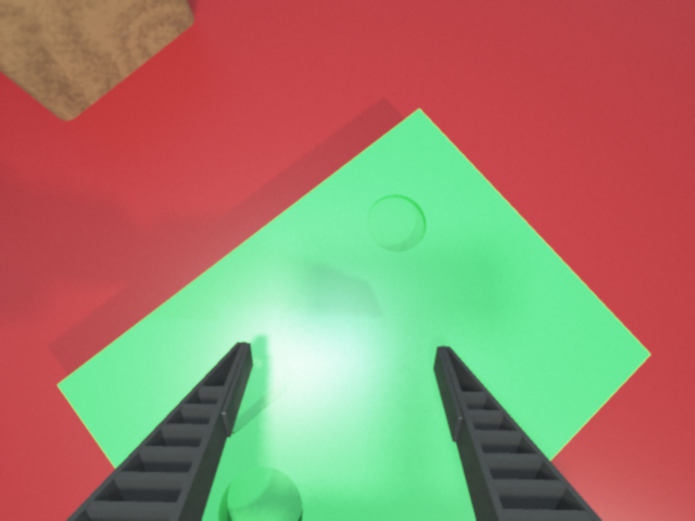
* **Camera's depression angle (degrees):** 78
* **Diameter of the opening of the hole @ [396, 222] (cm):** 2.8
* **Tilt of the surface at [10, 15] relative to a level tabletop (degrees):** 90
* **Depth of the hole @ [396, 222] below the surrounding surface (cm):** 0.4
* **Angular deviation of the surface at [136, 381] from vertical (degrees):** 90
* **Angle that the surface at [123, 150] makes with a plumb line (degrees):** 90
